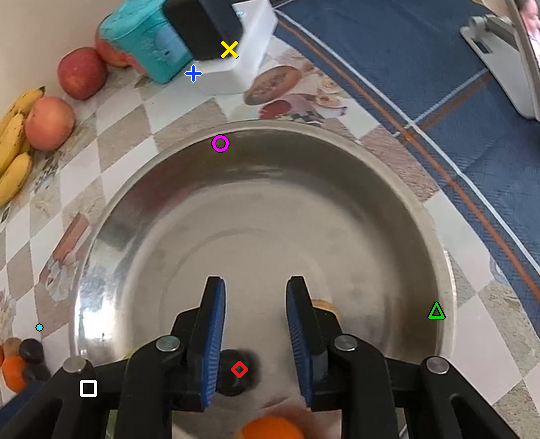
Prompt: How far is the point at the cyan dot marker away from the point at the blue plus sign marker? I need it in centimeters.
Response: 29.3

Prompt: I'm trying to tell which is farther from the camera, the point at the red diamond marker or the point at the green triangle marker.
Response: point at the red diamond marker

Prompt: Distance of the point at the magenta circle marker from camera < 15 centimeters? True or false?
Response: False

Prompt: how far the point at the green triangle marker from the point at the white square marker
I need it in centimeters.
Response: 13.5

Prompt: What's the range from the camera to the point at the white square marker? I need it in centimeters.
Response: 5.9

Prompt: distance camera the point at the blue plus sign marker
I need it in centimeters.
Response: 24.3

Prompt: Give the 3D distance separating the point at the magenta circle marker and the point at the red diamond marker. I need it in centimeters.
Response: 14.1

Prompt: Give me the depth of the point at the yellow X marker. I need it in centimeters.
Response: 22.2

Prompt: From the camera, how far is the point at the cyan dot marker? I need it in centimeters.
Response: 23.2

